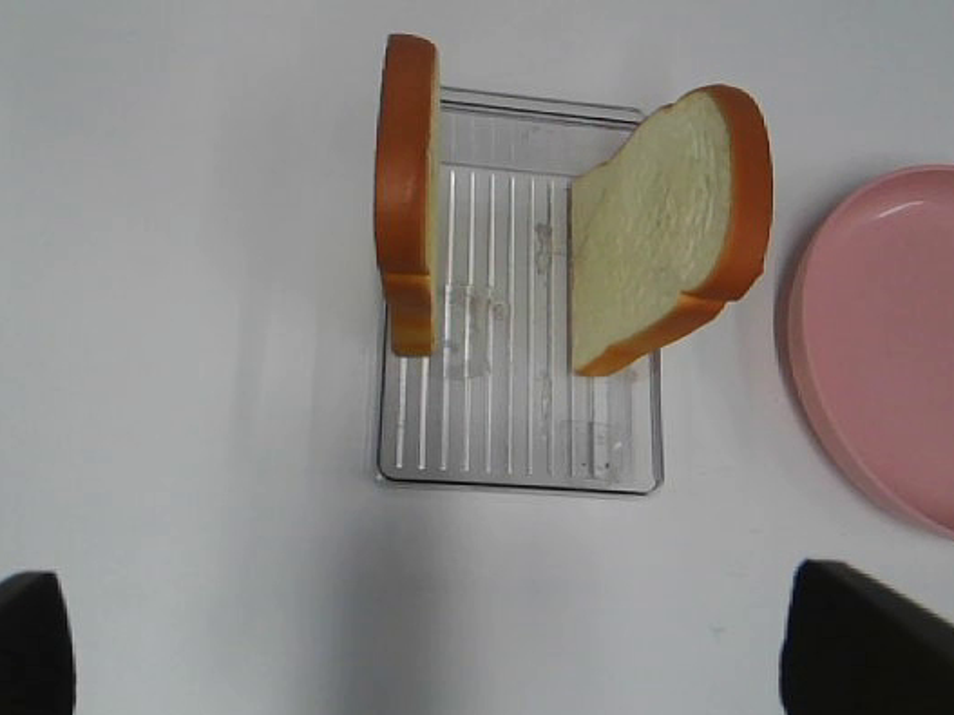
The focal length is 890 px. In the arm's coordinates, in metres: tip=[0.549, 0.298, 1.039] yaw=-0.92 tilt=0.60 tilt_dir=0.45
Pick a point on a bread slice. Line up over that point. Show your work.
Bread slice: pixel (674, 216)
Spot straight below the gripper: (320, 603)
Error right in the image: about 0.138 m
Error up in the image: about 0.163 m
Image right, in the arm's axes = (cos(yaw), sin(yaw)) = (cos(-0.92), sin(-0.92)) = (0.606, -0.796)
Image up, in the arm's axes = (-sin(yaw), cos(yaw)) = (0.796, 0.606)
Move = error right * image right + error up * image up = 0.138 * (0.606, -0.796) + 0.163 * (0.796, 0.606) = (0.213, -0.011) m
New position = tip + move = (0.549, 0.298) + (0.213, -0.011) = (0.762, 0.287) m
Distance to move = sqrt(0.213^2 + (-0.011)^2) = 0.213 m
Lined up before moving (within 0.02 m)? 0.213 >= 0.02, so no
